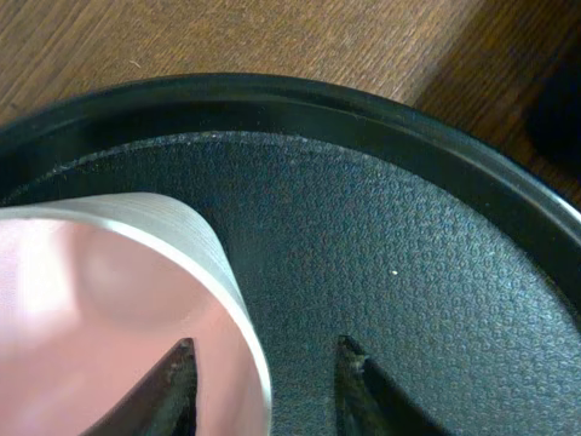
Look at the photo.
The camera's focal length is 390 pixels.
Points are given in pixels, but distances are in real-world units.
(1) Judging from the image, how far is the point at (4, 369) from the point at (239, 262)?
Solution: 9.0 cm
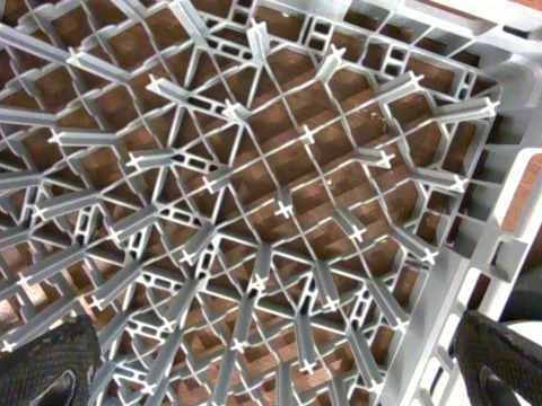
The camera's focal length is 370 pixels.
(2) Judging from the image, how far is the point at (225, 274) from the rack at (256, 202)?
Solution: 7.4 cm
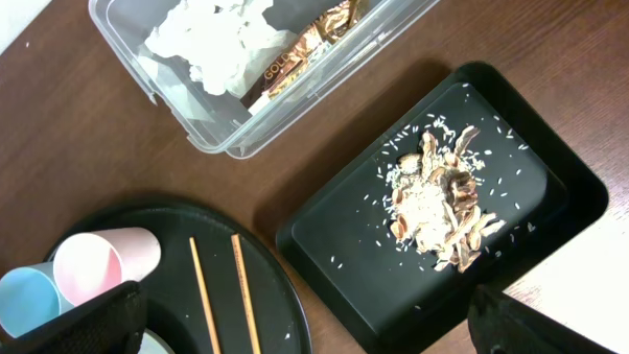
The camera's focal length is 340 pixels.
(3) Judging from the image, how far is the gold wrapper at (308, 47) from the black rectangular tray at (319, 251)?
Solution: 21.6 cm
